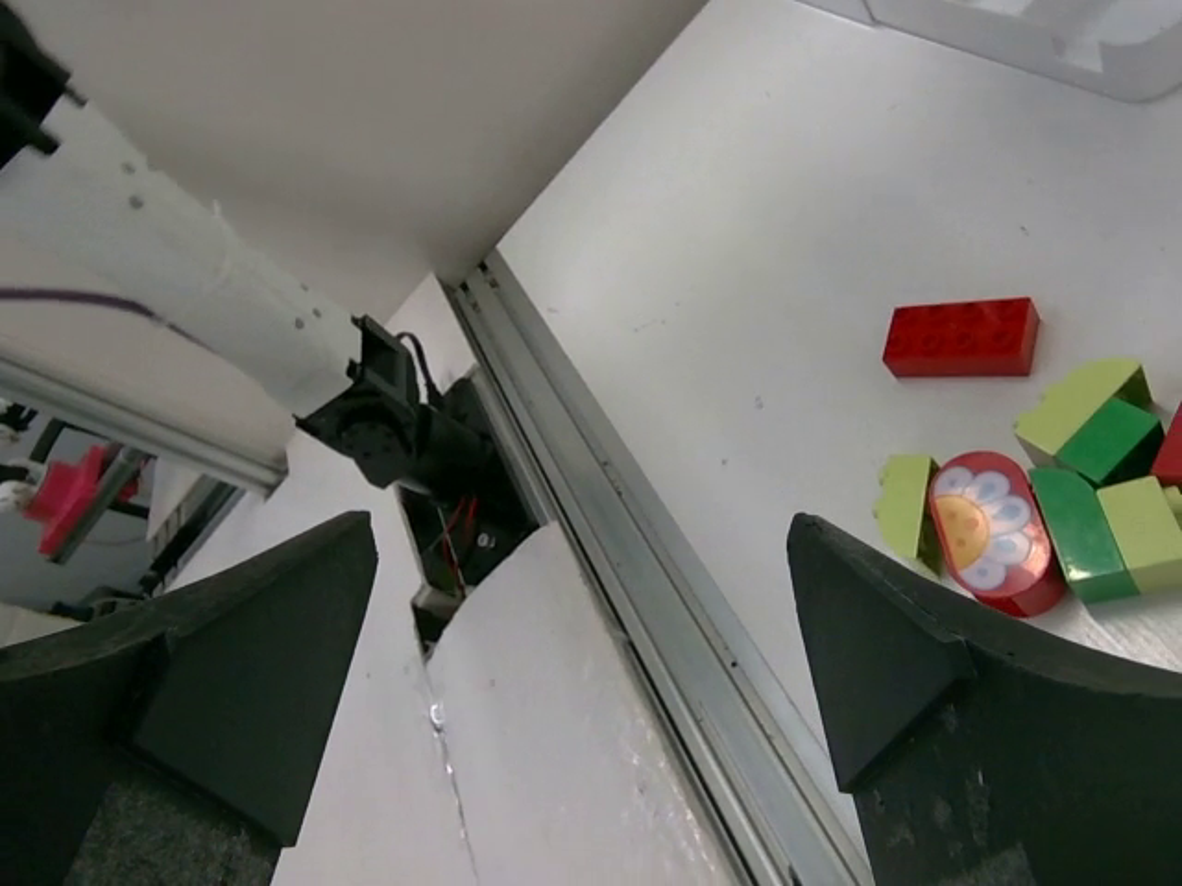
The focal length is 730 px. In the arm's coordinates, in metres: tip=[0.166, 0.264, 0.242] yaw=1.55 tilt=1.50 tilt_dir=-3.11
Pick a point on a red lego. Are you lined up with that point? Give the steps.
Red lego: pixel (961, 338)
Going straight down, the gripper lands at: (946, 733)
Offset right in the picture ~ 0.058 m
Offset up in the picture ~ 0.162 m
Picture right, in the arm's axes = (cos(yaw), sin(yaw)) = (cos(1.55), sin(1.55)) = (0.021, 1.000)
Picture up, in the arm's axes = (-sin(yaw), cos(yaw)) = (-1.000, 0.021)
Move = offset right * picture right + offset up * picture up = 0.058 * (0.021, 1.000) + 0.162 * (-1.000, 0.021) = (-0.161, 0.061) m
Target = tip + move = (0.166, 0.264) + (-0.161, 0.061) = (0.005, 0.325) m
Length of the move = sqrt((-0.161)**2 + 0.061**2) = 0.172 m
Lined up (within 0.02 m)? 0.172 >= 0.02, so no
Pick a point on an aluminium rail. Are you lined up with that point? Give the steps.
Aluminium rail: pixel (628, 552)
Going straight down, the gripper lands at: (946, 733)
Offset right in the picture ~ -0.160 m
Offset up in the picture ~ 0.129 m
Picture right, in the arm's axes = (cos(yaw), sin(yaw)) = (cos(1.55), sin(1.55)) = (0.021, 1.000)
Picture up, in the arm's axes = (-sin(yaw), cos(yaw)) = (-1.000, 0.021)
Move = offset right * picture right + offset up * picture up = -0.160 * (0.021, 1.000) + 0.129 * (-1.000, 0.021) = (-0.132, -0.157) m
Target = tip + move = (0.166, 0.264) + (-0.132, -0.157) = (0.034, 0.107) m
Length of the move = sqrt((-0.132)**2 + (-0.157)**2) = 0.205 m
Lined up (within 0.02 m)? 0.205 >= 0.02, so no
